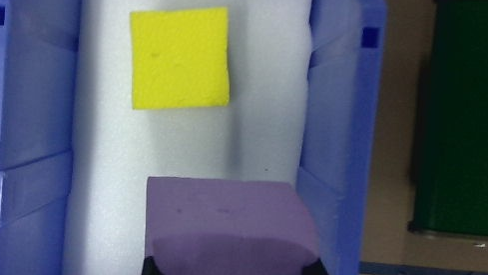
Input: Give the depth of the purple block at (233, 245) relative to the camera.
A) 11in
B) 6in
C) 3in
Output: B
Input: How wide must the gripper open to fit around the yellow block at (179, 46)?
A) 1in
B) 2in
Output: B
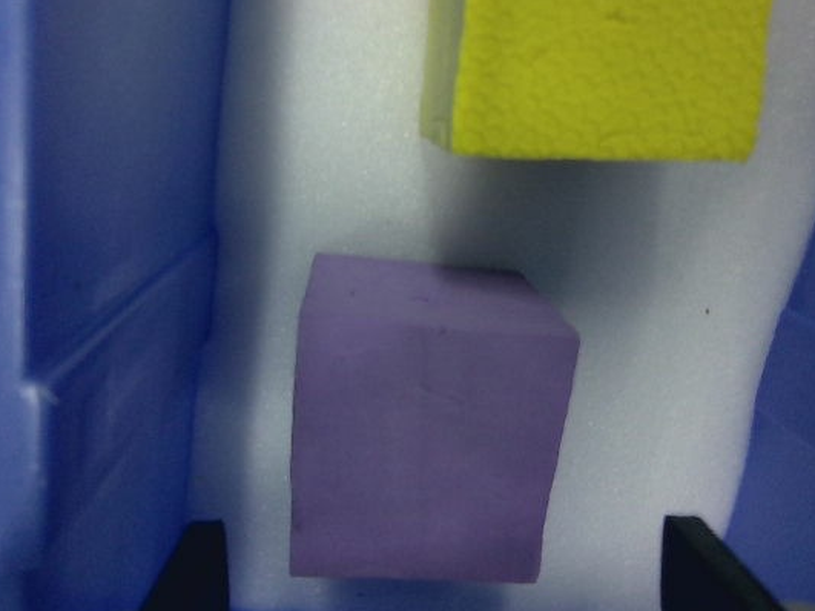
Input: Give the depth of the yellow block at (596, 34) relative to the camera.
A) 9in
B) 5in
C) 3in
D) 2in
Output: B
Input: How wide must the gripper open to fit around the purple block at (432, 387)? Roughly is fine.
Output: 2in
